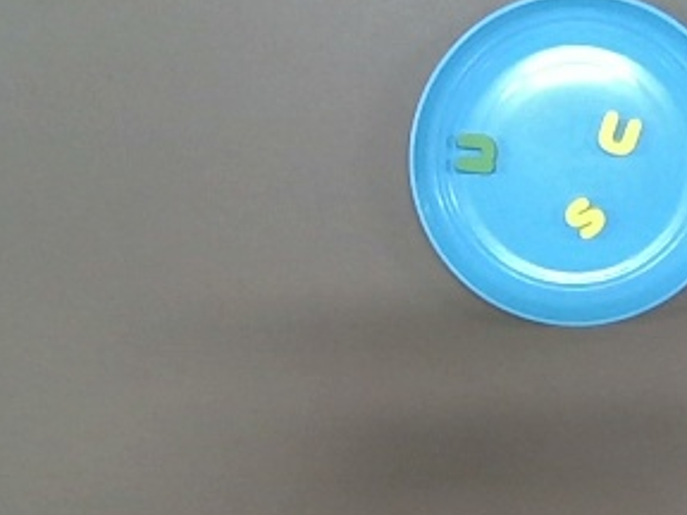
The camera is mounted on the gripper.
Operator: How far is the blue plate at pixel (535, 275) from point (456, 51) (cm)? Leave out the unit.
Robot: 14.2
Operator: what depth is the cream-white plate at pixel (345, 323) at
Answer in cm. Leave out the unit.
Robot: can't see any cream-white plate
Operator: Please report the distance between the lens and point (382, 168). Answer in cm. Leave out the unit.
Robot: 57.7
